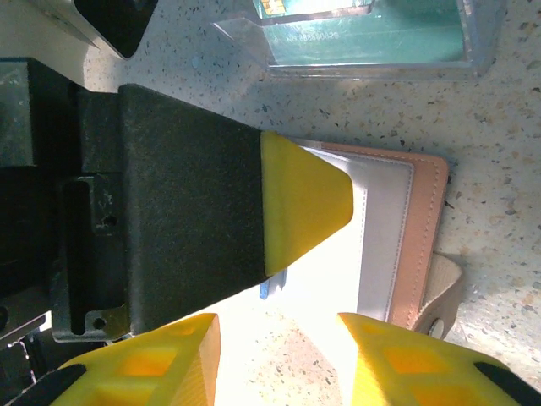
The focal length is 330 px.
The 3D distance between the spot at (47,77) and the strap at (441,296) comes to 128 mm.
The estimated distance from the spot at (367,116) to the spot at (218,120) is 93 mm.
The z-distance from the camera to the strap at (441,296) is 109 mm.
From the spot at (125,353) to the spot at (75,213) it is 39 mm.
